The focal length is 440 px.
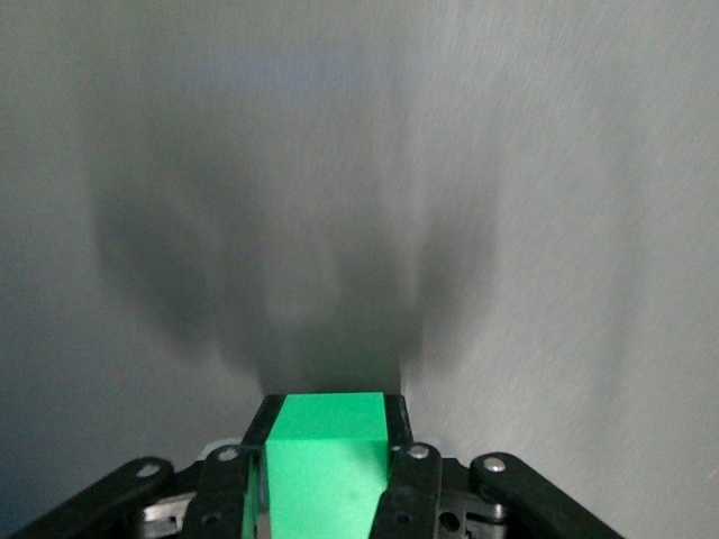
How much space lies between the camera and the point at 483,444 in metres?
0.160

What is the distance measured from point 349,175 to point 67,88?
0.098 m

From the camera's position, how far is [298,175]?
0.143 m

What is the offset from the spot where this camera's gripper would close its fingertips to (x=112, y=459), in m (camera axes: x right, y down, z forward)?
(-0.091, 0.013, 0.010)

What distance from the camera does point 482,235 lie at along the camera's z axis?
14.3 cm

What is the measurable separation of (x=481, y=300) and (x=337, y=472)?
0.236 feet

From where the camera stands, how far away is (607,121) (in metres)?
0.132

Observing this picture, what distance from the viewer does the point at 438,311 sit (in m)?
0.150

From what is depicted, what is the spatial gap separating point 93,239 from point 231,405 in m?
0.078

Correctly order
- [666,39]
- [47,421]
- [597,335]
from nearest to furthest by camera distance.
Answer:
1. [666,39]
2. [597,335]
3. [47,421]

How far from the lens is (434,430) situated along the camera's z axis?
16.0 centimetres

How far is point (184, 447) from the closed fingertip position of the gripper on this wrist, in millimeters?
60

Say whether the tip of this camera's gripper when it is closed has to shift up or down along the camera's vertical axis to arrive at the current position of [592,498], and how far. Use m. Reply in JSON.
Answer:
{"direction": "down", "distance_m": 0.021}

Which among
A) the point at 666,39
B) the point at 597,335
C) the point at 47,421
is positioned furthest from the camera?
the point at 47,421

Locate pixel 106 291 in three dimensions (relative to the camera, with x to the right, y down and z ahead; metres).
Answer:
(-0.094, 0.006, 0.158)

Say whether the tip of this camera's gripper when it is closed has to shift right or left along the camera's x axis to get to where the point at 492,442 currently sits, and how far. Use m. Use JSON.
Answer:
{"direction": "right", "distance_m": 0.058}

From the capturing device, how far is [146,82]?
0.140 m

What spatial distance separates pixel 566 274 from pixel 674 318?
3.9 centimetres

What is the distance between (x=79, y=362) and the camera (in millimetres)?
165

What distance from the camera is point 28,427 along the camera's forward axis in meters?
0.174

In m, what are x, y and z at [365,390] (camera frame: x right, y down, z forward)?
(0.001, 0.042, 0.160)

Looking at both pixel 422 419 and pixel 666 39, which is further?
pixel 422 419

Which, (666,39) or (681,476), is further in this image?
(681,476)

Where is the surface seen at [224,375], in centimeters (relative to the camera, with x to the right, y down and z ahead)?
(-5.2, 3.8, 16.2)

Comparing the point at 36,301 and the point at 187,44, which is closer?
the point at 187,44

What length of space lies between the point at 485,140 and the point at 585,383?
0.297 ft

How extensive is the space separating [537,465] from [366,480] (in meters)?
0.078
